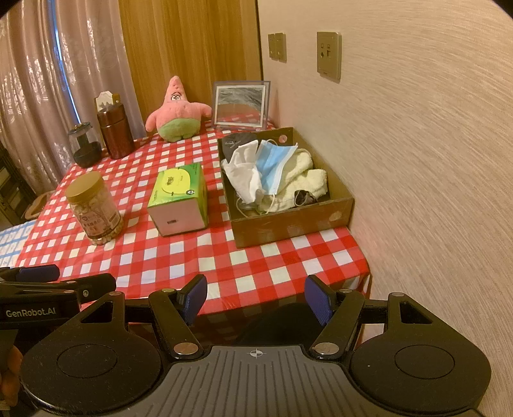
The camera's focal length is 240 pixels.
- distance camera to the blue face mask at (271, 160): 516 mm
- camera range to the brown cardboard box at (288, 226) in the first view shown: 403 mm
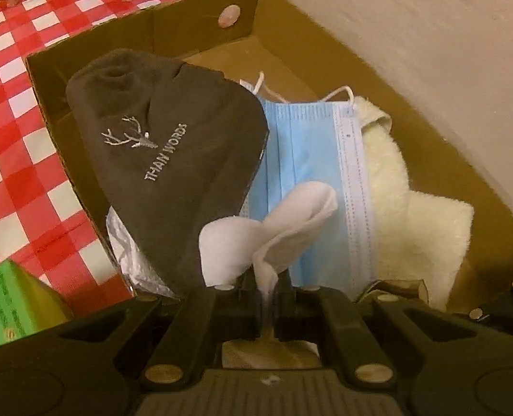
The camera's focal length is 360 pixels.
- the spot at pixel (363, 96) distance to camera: 260 mm
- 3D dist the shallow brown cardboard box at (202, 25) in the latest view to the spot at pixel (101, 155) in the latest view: 190 mm
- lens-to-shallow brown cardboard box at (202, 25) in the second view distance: 279 mm
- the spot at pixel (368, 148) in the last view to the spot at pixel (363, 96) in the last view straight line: 60 mm
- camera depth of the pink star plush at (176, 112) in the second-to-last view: 721 mm
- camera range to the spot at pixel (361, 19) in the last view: 227 mm
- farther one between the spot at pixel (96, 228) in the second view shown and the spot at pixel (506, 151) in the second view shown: the spot at pixel (506, 151) in the second view shown
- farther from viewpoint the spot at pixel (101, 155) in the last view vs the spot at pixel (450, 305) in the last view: the spot at pixel (450, 305) in the last view
